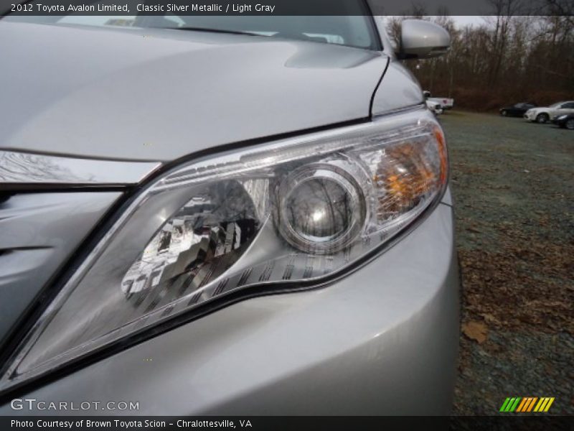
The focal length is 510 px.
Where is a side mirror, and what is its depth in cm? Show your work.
Pixel: (422, 39)
Edge pixels: (400, 39), (450, 39)
Size in pixels = 450 − 400 = 50 px
Real size ≈ 22.0 cm
Distance = focal length × real size ÷ size in pixels = 510 × 22.0 ÷ 50 = 224.4 cm
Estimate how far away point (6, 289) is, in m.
1.038
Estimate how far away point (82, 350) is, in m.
1.035
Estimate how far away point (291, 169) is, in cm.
114.6
